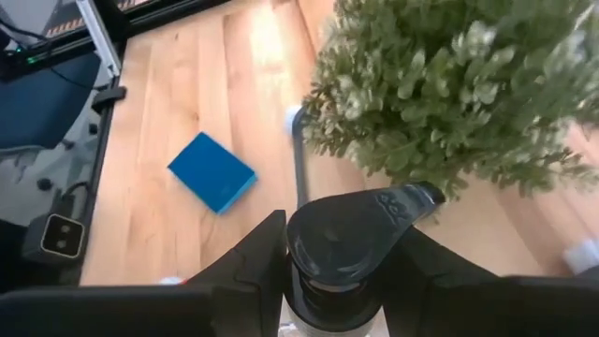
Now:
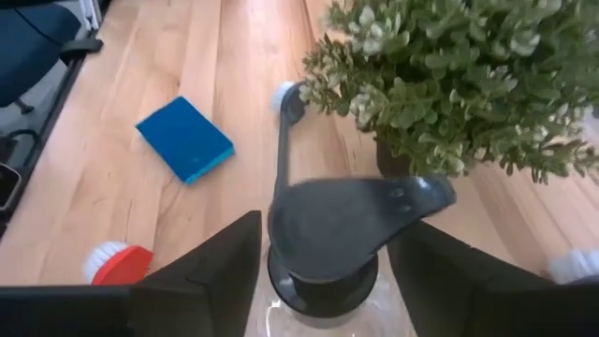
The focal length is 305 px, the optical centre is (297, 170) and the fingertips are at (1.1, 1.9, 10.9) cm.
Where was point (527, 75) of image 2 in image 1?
[497, 111]
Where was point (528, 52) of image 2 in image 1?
[490, 100]
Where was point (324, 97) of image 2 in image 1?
[325, 141]
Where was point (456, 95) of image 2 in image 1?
[437, 134]
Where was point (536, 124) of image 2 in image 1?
[517, 147]
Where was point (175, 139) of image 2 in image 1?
[203, 174]
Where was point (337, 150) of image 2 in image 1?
[351, 168]
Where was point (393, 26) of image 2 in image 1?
[367, 96]
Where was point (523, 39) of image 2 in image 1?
[483, 91]
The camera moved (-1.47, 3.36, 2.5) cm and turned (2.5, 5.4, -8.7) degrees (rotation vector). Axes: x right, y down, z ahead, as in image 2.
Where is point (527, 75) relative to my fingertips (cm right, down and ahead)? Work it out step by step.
Same point in image 1: (497, 111)
Lens distortion: small
Without the rotation = (497, 111) rotated by (-2.5, -5.4, 8.7) degrees = (462, 154)
Parallax in y = 154 − 75 = 79 px
Pixels from centre = 154 − 170 = -16 px
Depth = (focal length × move down − pixels from centre × move ahead) / parallax = (305 × 3.36 − (-16) × 2.5) / 79 = (1024.8 − (-40)) / 79 = 1064.8 / 79 = 13.5 cm
Right of the camera ≈ 10.4 cm
Down from the camera ≈ -4.2 cm
From the fingertips = (right, down, depth) − fingertips = (10.4, -4.2, 13.5) − (1.1, 1.9, 10.9) = (9.3, -6.1, 2.6) cm
Between the fingers? no
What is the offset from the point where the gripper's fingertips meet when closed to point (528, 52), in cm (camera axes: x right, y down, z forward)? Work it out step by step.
Same point in image 1: (490, 100)
Lens distortion: small
Without the rotation = (490, 100) rotated by (-2.5, -5.4, 8.7) degrees = (458, 143)
Parallax in y = 143 − 52 = 91 px
Pixels from centre = 143 − 170 = -27 px
Depth = (focal length × move down − pixels from centre × move ahead) / parallax = (305 × 3.36 − (-27) × 2.5) / 91 = (1024.8 − (-67.5)) / 91 = 1092.3 / 91 = 12.0 cm
Right of the camera = (x − centre x) × depth / focal length = (528 − 297) × 12.0 / 305 = 9.1 cm
Down from the camera = (y − centre y) × depth / focal length = (52 − 170) × 12.0 / 305 = -4.6 cm
From the fingertips = (right, down, depth) − fingertips = (9.1, -4.6, 12.0) − (1.1, 1.9, 10.9) = (8.0, -6.5, 1.1) cm
Between the fingers? no
